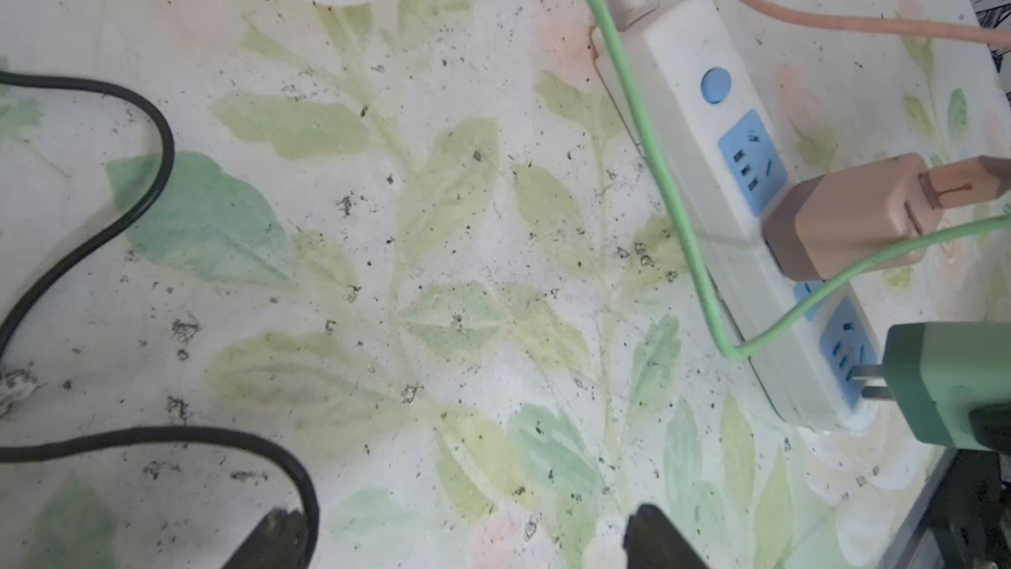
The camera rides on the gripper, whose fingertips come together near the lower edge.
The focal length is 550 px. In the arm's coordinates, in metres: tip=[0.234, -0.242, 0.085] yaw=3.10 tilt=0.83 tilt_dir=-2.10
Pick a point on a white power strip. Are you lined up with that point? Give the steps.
White power strip: at (674, 44)
Going straight down, the gripper lands at: (340, 478)
Offset right in the image ≈ 0.116 m
Offset up in the image ≈ 0.144 m
Image right, in the arm's axes = (cos(yaw), sin(yaw)) = (cos(3.10), sin(3.10)) = (-0.999, 0.042)
Image up, in the arm's axes = (-sin(yaw), cos(yaw)) = (-0.042, -0.999)
Move = offset right * image right + offset up * image up = 0.116 * (-0.999, 0.042) + 0.144 * (-0.042, -0.999) = (-0.122, -0.139) m
Goal = tip + move = (0.234, -0.242) + (-0.122, -0.139) = (0.112, -0.381) m
Distance to move = sqrt((-0.122)^2 + (-0.139)^2) = 0.185 m
Lined up (within 0.02 m)? 0.185 >= 0.02, so no
